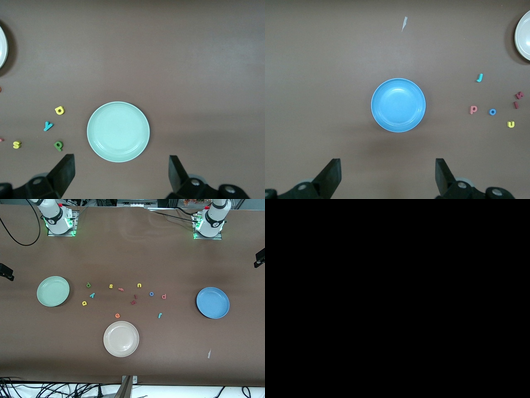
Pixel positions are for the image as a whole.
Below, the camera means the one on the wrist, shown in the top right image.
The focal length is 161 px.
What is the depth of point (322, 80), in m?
0.585
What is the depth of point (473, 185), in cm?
64.8
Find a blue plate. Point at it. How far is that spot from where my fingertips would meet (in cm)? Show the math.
Where the fingertips would meet: at (388, 161), depth ≈ 16.4 cm
Blue plate: at (398, 104), depth ≈ 59.9 cm
Forward = object depth - fingertip depth = 59.9 - 16.4 = 43.5 cm
Right of the fingertips ≈ 0.9 cm
Down from the fingertips ≈ -4.8 cm
Total distance = sqrt(forward^2 + right^2 + down^2) = sqrt(43.5^2 + 0.9^2 + (-4.8)^2) = 43.8 cm
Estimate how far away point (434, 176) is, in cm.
63.8
